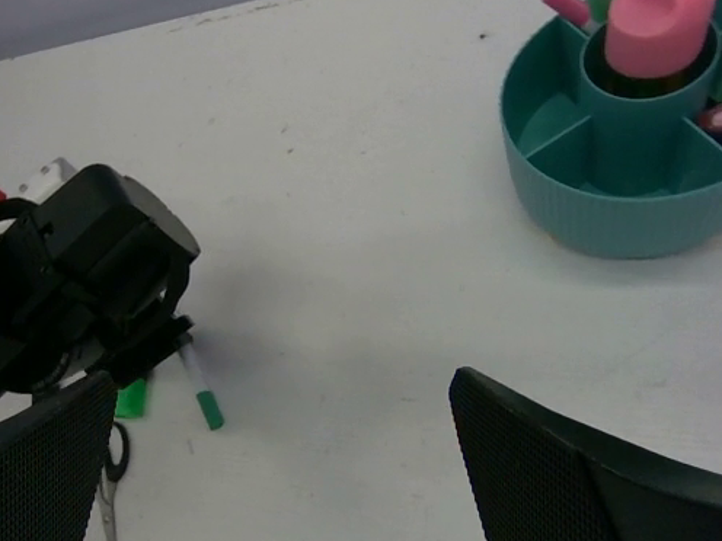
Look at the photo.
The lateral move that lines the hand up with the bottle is 0.169 m right.
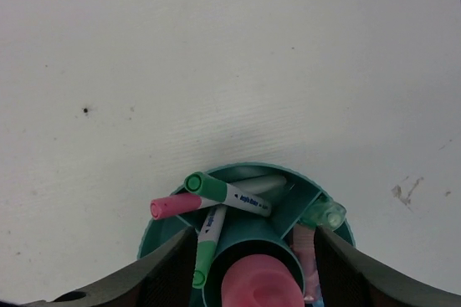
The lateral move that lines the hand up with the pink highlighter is 0.049 m left.
